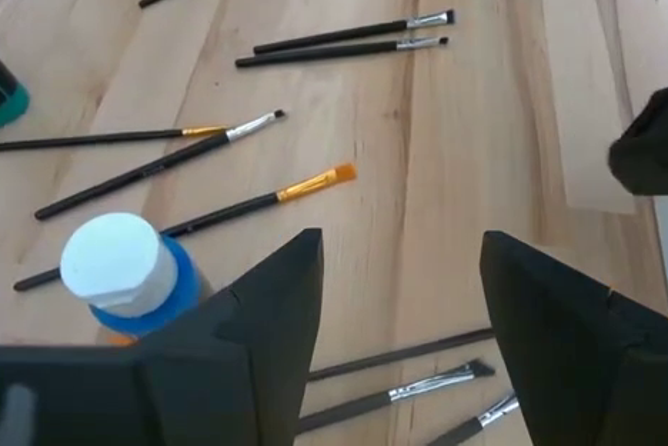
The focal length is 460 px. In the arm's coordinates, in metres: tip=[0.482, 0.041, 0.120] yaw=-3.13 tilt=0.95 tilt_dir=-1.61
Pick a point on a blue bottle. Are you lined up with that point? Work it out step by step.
Blue bottle: at (127, 275)
Spot straight below the gripper: (368, 381)
Offset right in the picture ≈ -0.077 m
Offset up in the picture ≈ 0.009 m
Picture right, in the arm's axes = (cos(yaw), sin(yaw)) = (cos(-3.13), sin(-3.13)) = (-1.000, -0.012)
Picture up, in the arm's axes = (-sin(yaw), cos(yaw)) = (0.012, -1.000)
Move = offset right × picture right + offset up × picture up = -0.077 × (-1.000, -0.012) + 0.009 × (0.012, -1.000) = (0.077, -0.008) m
Goal = tip + move = (0.482, 0.041) + (0.077, -0.008) = (0.559, 0.033) m
Distance to move = √(0.077² + (-0.008)²) = 0.077 m
Lined up (within 0.02 m)? 0.077 ≥ 0.02, so no
